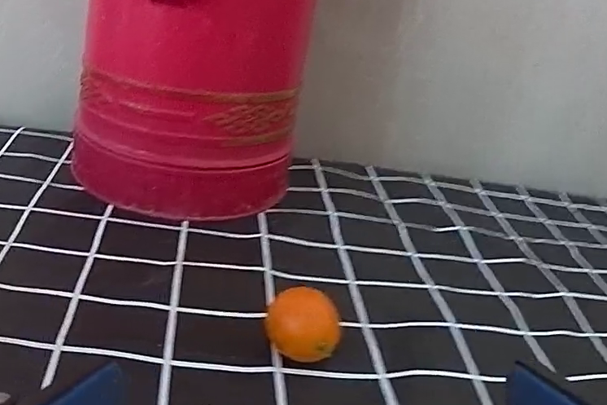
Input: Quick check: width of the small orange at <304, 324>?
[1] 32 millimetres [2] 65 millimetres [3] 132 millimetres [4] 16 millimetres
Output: 1
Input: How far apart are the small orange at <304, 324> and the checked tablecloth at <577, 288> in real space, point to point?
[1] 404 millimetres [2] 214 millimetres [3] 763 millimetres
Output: 2
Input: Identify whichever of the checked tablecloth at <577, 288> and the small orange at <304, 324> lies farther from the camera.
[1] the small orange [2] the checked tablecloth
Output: 2
